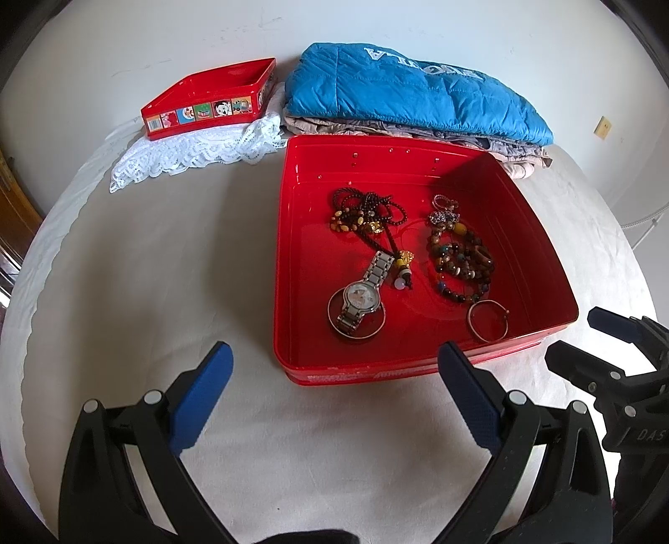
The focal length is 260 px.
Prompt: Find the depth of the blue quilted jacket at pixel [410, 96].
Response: 29.3 centimeters.

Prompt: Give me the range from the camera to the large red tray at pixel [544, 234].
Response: 19.2 centimeters.

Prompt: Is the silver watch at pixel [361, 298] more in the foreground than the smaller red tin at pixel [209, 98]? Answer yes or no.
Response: Yes.

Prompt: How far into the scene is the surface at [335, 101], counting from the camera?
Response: 29.7 centimeters.

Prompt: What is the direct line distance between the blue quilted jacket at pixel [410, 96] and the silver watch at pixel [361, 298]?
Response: 30.1 centimeters.

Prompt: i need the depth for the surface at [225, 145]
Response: 31.7 centimeters.

